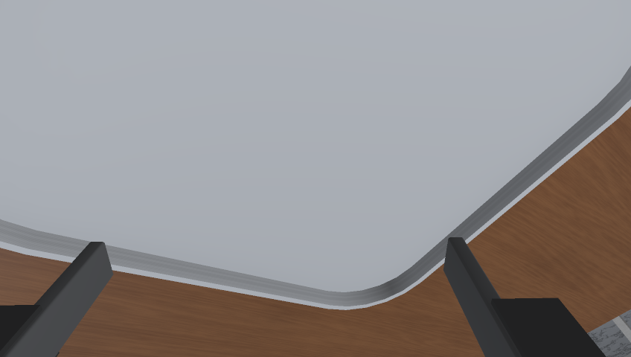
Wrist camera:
- distance gripper fingertips→the tray @ (292, 132) (inches)?
- 2.5 inches
- The gripper needs to line up with point (220, 193); what side-to-side move does that take (inches)?
- 1.2 inches to the left
- Say whether the arm needs to shift left or right to align with point (338, 132).
- right
- What is the remaining forward travel for the fingers to reach point (436, 40) (inches)?
- 2.4 inches
- Before grasping point (436, 40), what lateral and vertical alignment move is needed (inches)?
- 2.2 inches to the right and 2.0 inches up
- Based on the wrist camera, what up or down move of the end effector aligns it with point (338, 132) (inches)?
- 0.5 inches up
- Looking down the gripper's axis, how far ahead of the tips is point (220, 193) (inches)?
- 2.5 inches
- Along the approach axis, how far is point (338, 132) ahead of the jaws (inches)?
- 2.6 inches
